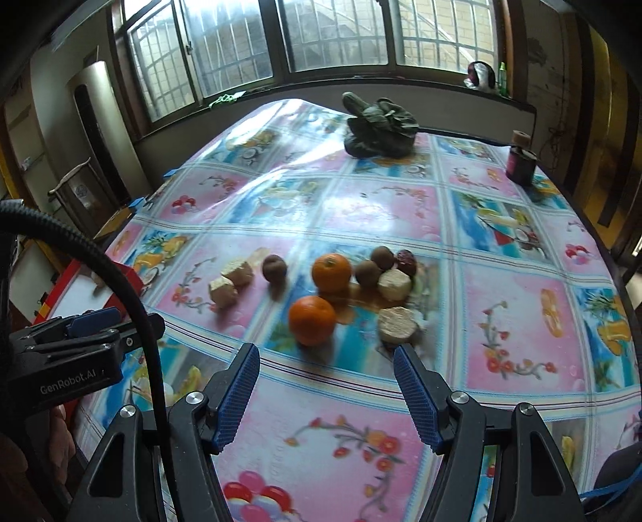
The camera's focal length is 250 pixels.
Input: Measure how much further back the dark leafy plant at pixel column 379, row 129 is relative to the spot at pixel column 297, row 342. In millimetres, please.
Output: Around 179 mm
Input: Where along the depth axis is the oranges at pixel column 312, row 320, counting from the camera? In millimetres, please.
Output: Around 161 mm
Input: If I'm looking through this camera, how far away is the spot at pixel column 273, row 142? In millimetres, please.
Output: Around 423 mm
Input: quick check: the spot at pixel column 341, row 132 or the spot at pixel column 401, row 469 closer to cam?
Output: The spot at pixel column 401, row 469
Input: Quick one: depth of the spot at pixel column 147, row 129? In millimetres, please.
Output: Around 1338 mm
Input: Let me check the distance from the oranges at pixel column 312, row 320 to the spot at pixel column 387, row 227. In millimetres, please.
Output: Around 147 mm
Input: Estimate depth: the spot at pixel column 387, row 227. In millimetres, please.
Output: Around 254 mm
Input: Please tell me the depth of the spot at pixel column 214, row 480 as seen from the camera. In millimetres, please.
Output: Around 44 mm
